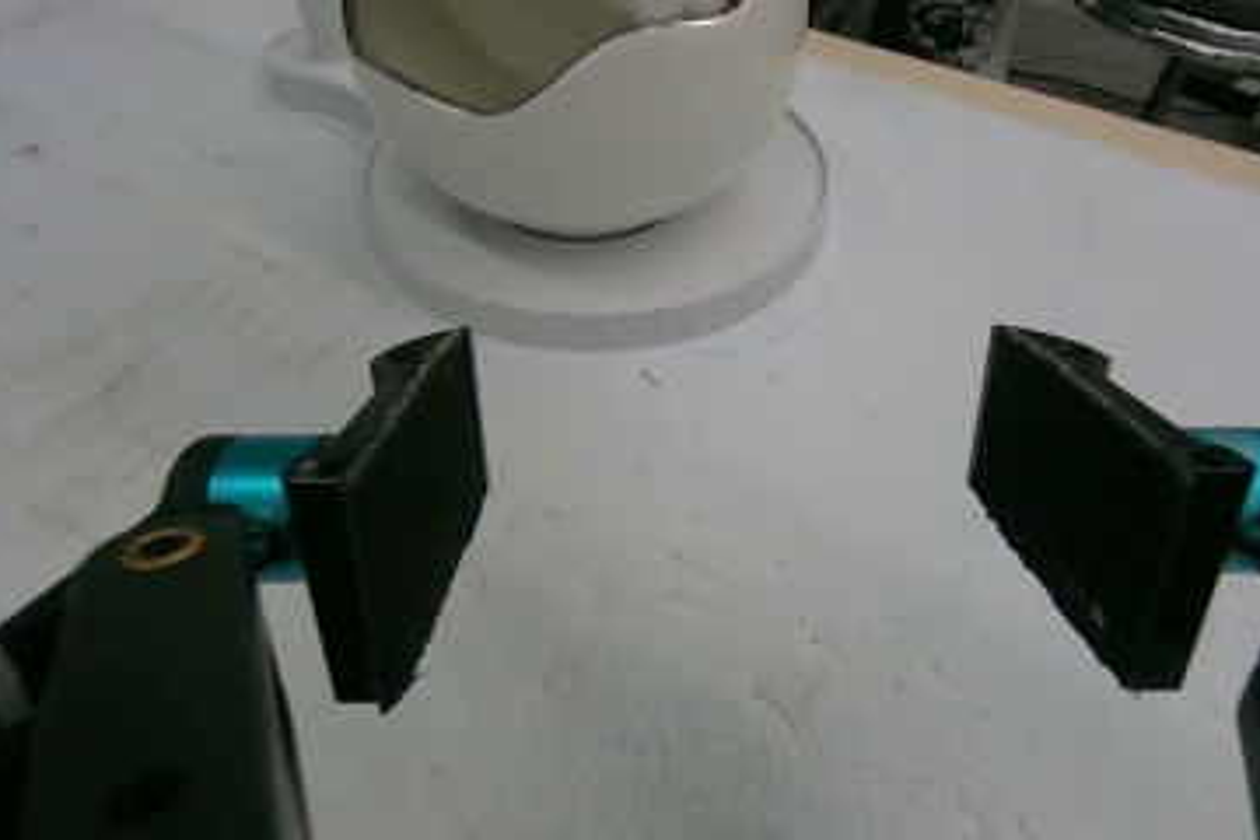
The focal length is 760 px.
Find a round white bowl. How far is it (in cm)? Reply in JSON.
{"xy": [610, 152], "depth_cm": 19.6}
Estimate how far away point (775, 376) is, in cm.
22.8
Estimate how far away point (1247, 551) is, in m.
0.078
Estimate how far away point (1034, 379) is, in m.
0.097
